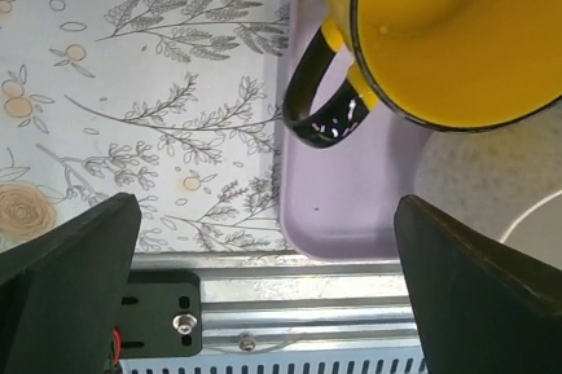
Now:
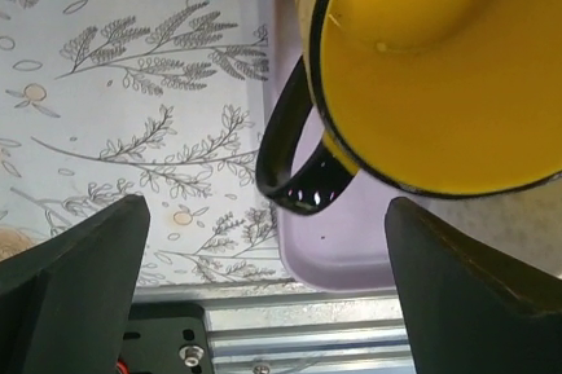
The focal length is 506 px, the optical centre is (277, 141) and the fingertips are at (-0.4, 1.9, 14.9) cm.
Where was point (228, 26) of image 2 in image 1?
[254, 4]
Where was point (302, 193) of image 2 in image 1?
[324, 126]
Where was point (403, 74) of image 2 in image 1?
[403, 49]
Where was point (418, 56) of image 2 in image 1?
[414, 38]
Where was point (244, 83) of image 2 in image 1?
[261, 57]
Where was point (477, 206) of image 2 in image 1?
[459, 164]
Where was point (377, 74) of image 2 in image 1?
[384, 49]
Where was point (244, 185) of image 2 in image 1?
[251, 154]
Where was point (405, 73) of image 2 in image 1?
[405, 48]
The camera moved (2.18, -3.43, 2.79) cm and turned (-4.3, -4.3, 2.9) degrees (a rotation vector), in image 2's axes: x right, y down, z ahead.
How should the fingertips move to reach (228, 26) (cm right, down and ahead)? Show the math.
Same point in image 1: (254, 4)
Lens distortion: small
Corrected for the turn = (254, 4) rotated by (4.3, 4.3, -2.9) degrees = (284, -37)
Shift in y = -37 - 26 = -63 px
Pixels from centre = -37 - 141 = -178 px
Depth = (focal length × move down - pixels from centre × move ahead) / shift = (506 × (-3.43) - (-178) × 2.79) / (-63) = (-1735.58 - (-496.62)) / (-63) = -1238.96 / (-63) = 19.7 cm
Right of the camera = (x - centre x) × depth / focal length = (228 - 277) × 19.7 / 506 = -1.9 cm
Down from the camera = (y - centre y) × depth / focal length = (26 - 141) × 19.7 / 506 = -4.5 cm
From the fingertips = (right, down, depth) - fingertips = (-1.9, -4.5, 19.7) - (-0.4, 1.9, 14.9) = (-1.5, -6.4, 4.8) cm
Between the fingers? no
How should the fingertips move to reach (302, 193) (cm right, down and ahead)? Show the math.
Same point in image 1: (324, 126)
Lens distortion: small
Corrected for the turn = (324, 126) rotated by (4.3, 4.3, -2.9) degrees = (361, 84)
Shift in y = 84 - 193 = -109 px
Pixels from centre = 84 - 141 = -57 px
Depth = (focal length × move down - pixels from centre × move ahead) / shift = (506 × (-3.43) - (-57) × 2.79) / (-109) = (-1735.58 - (-159.03)) / (-109) = -1576.55 / (-109) = 14.5 cm
Right of the camera = (x - centre x) × depth / focal length = (302 - 277) × 14.5 / 506 = 0.7 cm
Down from the camera = (y - centre y) × depth / focal length = (193 - 141) × 14.5 / 506 = 1.5 cm
From the fingertips = (right, down, depth) - fingertips = (0.7, 1.5, 14.5) - (-0.4, 1.9, 14.9) = (1.1, -0.4, -0.4) cm
Between the fingers? yes
